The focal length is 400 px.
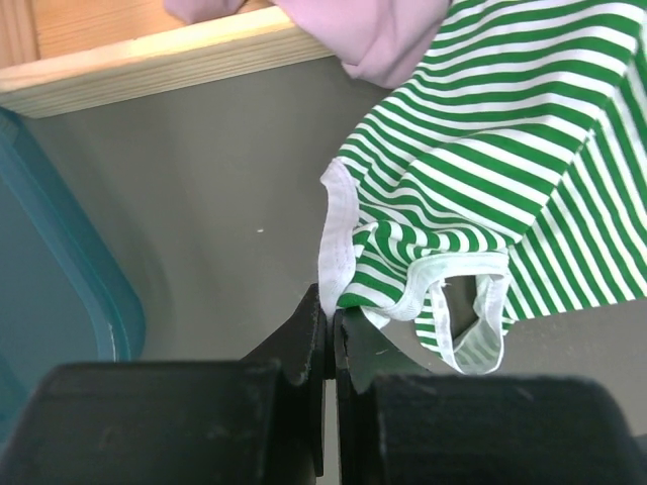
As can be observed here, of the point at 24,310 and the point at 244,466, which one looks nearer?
the point at 244,466

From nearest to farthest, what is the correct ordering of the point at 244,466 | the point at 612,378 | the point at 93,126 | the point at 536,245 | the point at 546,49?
the point at 244,466 → the point at 546,49 → the point at 536,245 → the point at 612,378 → the point at 93,126

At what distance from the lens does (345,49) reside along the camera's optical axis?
0.259m

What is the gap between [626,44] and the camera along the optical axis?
17.0 cm

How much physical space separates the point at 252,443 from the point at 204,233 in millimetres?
294

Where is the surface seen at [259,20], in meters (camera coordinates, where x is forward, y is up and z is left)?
(0.253, 0.144, 0.045)

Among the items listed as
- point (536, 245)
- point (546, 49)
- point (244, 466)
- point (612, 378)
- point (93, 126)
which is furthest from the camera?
point (93, 126)

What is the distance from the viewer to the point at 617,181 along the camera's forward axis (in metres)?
0.220

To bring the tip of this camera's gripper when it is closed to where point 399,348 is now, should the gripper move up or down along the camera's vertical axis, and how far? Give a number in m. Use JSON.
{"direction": "down", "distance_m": 0.060}

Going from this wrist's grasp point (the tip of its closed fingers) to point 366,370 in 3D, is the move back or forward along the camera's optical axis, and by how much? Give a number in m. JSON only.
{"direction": "back", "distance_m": 0.077}

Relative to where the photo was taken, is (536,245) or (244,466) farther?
(536,245)

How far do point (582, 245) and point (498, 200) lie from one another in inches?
4.02

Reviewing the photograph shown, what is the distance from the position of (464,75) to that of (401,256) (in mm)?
128

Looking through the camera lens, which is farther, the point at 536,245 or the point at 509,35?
the point at 536,245

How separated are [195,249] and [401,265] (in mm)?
207

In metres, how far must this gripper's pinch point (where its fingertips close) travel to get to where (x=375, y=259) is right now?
0.022

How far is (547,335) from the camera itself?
0.286 m

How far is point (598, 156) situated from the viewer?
0.712 ft

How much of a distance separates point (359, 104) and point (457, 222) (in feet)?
0.517

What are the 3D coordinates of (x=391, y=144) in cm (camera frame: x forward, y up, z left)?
(22.2, 5.5, -3.5)

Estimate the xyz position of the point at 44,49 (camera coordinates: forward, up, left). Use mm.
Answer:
(316, 157, 230)

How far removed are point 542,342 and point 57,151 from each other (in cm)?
40.8

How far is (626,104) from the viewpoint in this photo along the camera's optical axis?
0.193 metres

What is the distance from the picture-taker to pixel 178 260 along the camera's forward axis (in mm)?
312

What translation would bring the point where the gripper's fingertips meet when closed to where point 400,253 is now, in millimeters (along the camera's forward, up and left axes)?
(2, 15, -27)

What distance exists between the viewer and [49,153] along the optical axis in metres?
0.320

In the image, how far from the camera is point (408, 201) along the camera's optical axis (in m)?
0.184
